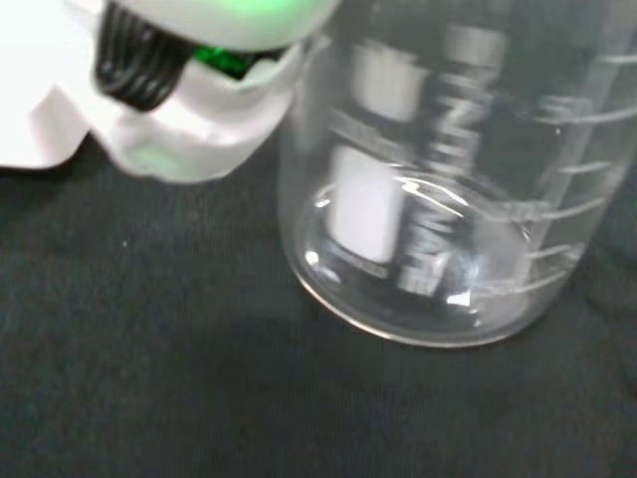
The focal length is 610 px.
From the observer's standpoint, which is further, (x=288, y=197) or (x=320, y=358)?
(x=288, y=197)

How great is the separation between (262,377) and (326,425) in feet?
0.051

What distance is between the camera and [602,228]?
15.1 centimetres

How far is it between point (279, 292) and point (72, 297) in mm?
43

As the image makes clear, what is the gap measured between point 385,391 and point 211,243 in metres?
0.052

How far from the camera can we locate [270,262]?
5.39 inches

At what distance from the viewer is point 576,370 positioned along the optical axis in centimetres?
12.2

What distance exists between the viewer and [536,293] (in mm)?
135

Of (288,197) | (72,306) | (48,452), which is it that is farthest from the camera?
(288,197)

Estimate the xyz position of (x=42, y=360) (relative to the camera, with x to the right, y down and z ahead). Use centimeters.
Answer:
(-5.3, 2.3, 11.7)

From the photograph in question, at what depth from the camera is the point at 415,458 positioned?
0.108 m

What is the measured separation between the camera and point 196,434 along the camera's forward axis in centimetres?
10.8

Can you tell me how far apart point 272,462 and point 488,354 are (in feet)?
0.159

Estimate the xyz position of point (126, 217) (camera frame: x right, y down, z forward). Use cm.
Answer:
(-4.6, -0.5, 14.4)

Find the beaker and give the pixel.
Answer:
(448, 189)

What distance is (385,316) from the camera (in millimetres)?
129

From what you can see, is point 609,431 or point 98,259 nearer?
point 609,431

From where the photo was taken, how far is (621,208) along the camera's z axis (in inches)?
6.15
